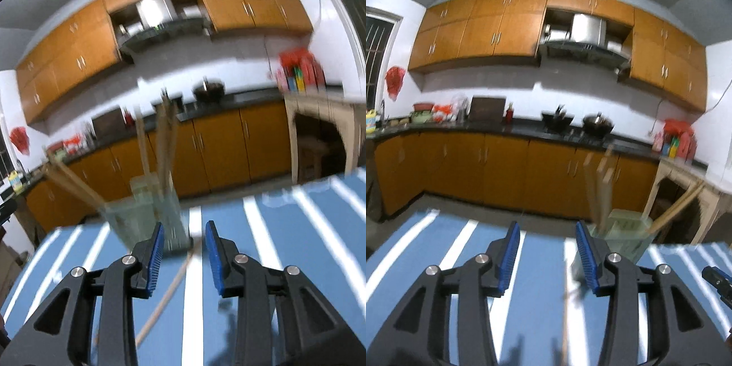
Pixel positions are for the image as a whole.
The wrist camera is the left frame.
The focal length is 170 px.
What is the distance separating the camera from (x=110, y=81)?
1685mm

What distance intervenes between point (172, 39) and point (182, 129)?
110.4 cm

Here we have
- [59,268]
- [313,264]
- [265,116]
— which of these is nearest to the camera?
[313,264]

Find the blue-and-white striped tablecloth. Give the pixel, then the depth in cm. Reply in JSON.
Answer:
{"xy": [312, 225], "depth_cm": 27.3}

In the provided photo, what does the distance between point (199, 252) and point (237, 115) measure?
1214 millimetres

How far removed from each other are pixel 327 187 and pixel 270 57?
6.180 ft

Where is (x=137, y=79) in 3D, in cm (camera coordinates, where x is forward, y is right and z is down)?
(167.0, -52.5, -116.6)

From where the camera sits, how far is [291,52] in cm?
125.0

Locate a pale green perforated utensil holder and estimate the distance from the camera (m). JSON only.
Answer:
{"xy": [140, 219], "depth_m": 0.275}

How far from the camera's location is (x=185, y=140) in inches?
54.61

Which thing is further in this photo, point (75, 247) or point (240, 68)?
point (240, 68)

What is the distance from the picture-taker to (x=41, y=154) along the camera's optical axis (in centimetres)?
188.2

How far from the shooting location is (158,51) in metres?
1.507

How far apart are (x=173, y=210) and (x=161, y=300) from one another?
0.517ft

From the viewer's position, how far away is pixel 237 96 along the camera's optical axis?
1.661 m

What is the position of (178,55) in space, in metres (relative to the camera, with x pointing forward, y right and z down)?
(1.516, -0.056, -1.385)

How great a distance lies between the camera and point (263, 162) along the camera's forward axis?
4.676 ft

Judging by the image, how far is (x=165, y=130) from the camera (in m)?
0.186

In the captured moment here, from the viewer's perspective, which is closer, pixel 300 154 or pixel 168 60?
pixel 300 154
